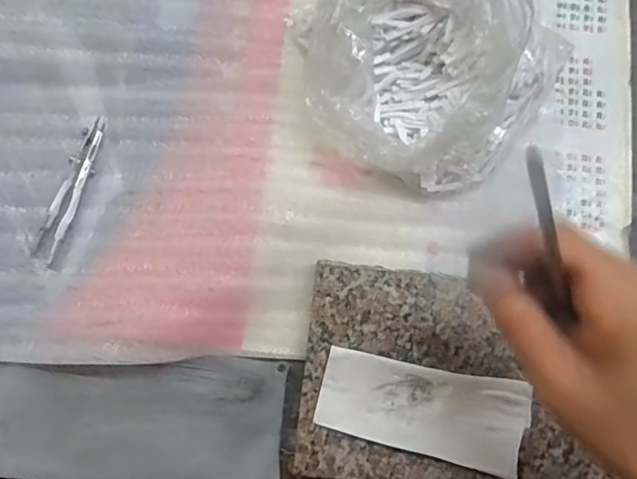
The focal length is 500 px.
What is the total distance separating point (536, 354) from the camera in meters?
0.207

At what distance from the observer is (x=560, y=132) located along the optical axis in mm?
380

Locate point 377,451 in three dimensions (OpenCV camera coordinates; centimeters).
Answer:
(3.7, 13.4, 32.0)

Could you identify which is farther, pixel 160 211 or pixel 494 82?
pixel 160 211

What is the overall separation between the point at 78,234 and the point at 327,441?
22.8 centimetres

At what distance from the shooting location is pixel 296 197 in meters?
0.358

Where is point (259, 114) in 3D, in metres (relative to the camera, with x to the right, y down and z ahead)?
(-0.044, -0.095, 0.373)

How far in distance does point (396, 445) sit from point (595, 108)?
294mm

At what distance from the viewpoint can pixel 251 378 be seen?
345 mm

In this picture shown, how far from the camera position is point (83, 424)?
34.6cm

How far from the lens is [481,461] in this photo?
315mm

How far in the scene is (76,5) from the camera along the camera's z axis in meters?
0.382

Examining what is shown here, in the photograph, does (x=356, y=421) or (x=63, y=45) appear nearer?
(x=356, y=421)

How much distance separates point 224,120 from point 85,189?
114 mm

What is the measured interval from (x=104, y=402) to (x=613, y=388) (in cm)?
30.7

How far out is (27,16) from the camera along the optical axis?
0.380m

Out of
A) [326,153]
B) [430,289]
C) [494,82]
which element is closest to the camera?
[494,82]

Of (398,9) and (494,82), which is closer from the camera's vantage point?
(494,82)

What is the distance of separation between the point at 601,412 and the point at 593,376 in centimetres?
1.4

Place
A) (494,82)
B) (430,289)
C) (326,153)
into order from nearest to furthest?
(494,82)
(430,289)
(326,153)

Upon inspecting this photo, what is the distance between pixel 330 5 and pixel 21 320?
0.304 meters

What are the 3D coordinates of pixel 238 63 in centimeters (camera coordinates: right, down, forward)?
(-6.3, -13.9, 38.9)

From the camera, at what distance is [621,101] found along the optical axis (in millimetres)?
382
